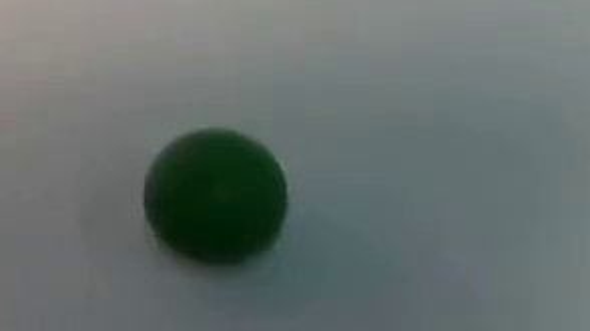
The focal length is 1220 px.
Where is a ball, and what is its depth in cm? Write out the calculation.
Location: (213, 187)
Endpoints: (143, 196), (285, 196)
Size in pixels = 285 − 143 = 142 px
Actual size ≈ 4.4 cm
Distance from the camera = focal length × actual size / size in pixels = 1220 × 4.4 / 142 = 37.8 cm
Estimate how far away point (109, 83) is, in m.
0.441
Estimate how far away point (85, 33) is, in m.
0.453
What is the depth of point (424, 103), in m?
0.435
